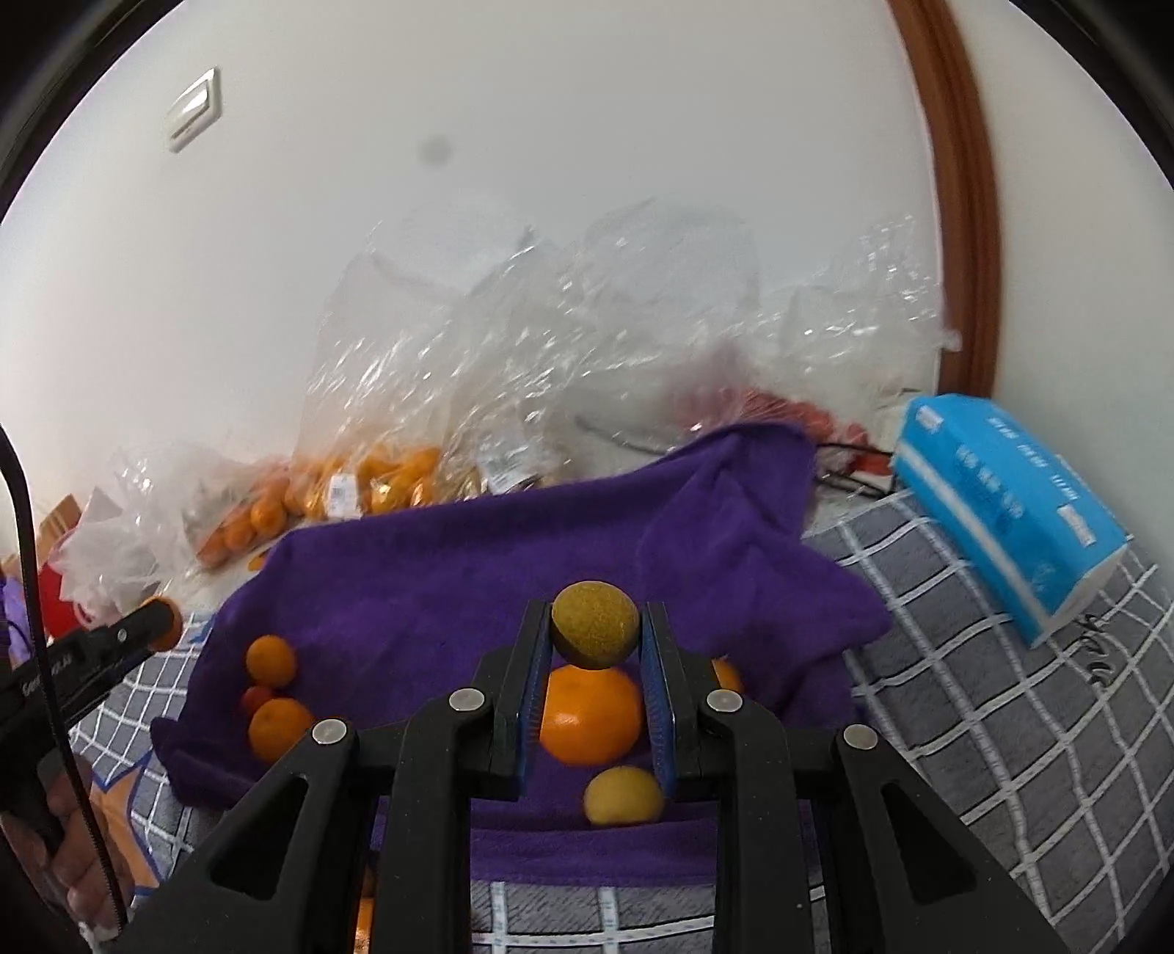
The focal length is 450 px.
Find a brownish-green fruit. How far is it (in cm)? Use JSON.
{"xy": [595, 624], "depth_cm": 10.8}
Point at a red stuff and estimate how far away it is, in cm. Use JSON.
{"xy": [778, 408], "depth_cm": 31.7}
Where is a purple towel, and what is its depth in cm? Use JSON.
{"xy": [456, 573], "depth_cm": 27.7}
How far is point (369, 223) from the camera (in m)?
0.316
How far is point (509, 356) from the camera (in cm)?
30.7
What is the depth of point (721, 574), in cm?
21.4
